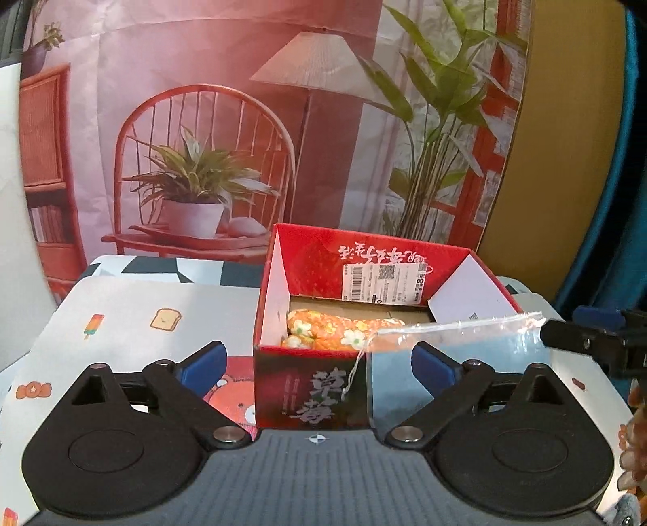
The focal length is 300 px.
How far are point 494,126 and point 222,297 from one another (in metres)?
0.71

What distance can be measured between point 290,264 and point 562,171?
0.72 m

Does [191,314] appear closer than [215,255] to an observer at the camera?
Yes

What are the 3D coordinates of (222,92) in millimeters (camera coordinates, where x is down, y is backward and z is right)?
(-355, -501, -189)

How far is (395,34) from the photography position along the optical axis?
0.46 m

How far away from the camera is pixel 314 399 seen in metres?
0.24

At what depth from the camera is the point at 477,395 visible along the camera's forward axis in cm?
7.1

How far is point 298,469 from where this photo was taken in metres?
0.05

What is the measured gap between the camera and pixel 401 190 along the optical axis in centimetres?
65.5

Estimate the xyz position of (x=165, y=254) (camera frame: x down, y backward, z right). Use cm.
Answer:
(-4.0, -67.5, -37.5)

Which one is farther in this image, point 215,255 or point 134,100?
point 215,255

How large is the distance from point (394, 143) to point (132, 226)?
2.113 feet

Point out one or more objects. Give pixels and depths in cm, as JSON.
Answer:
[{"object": "red box", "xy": [311, 389], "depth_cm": 23.5}, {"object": "pale tablecloth", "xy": [121, 308], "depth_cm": 39.0}, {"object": "backdrop", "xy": [202, 121], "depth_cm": 53.0}]

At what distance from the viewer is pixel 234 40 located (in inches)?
17.42

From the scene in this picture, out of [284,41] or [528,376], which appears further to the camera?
[284,41]

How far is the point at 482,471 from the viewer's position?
41 millimetres

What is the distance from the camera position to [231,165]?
588 mm

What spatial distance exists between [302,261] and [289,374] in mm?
227
